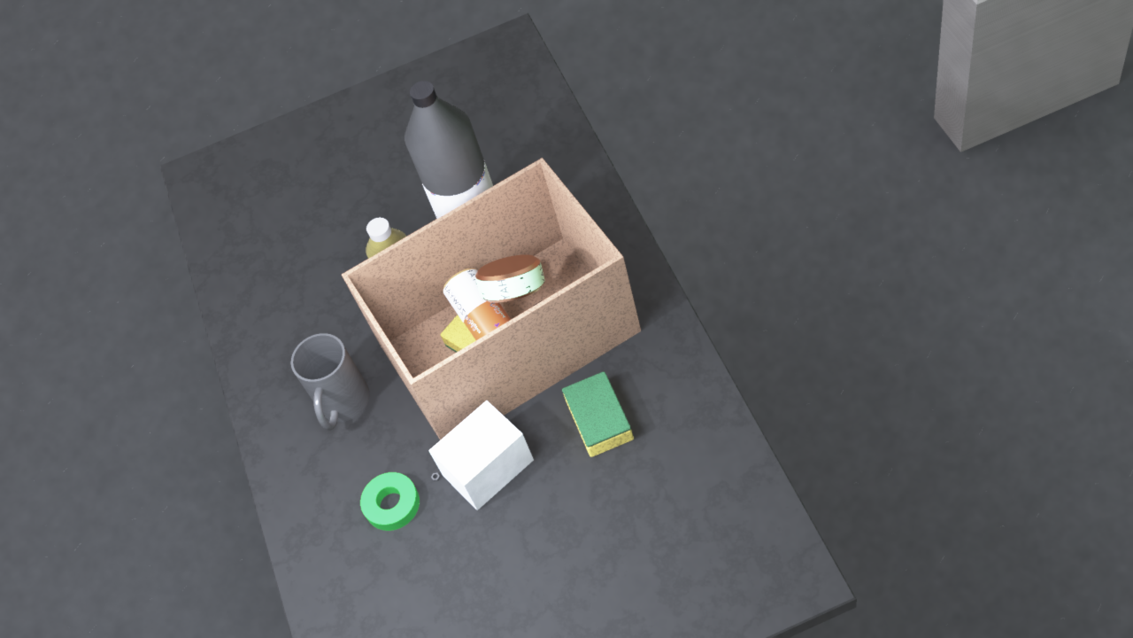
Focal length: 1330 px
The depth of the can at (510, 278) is 1.66 metres.
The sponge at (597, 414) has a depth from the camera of 1.67 metres.
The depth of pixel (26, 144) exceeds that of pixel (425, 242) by 1.43 metres.
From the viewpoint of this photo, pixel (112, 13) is 3.36 metres away.
